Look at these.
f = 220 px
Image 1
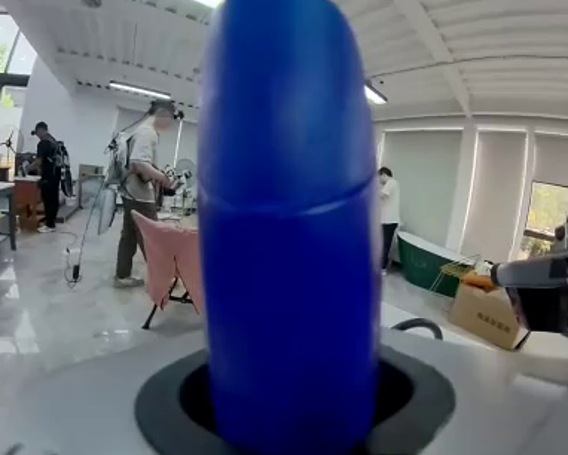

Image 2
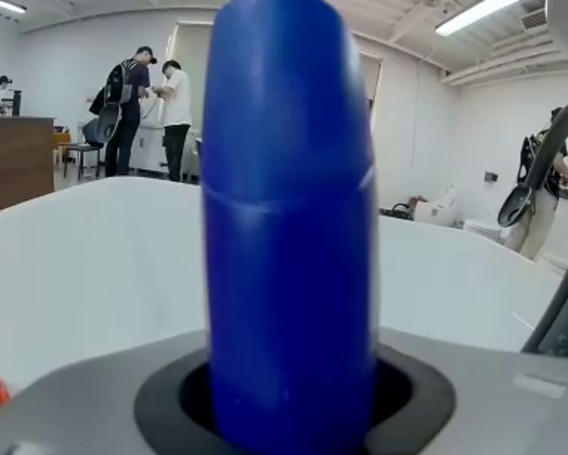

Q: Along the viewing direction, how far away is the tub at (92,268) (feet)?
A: 1.6
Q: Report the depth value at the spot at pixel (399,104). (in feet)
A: 10.2
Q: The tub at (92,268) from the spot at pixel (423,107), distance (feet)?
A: 14.5
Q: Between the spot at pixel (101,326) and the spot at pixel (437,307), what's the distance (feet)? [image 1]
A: 11.0
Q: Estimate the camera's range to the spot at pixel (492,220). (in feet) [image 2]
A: 7.7
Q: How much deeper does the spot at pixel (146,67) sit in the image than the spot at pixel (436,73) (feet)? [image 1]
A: 2.8
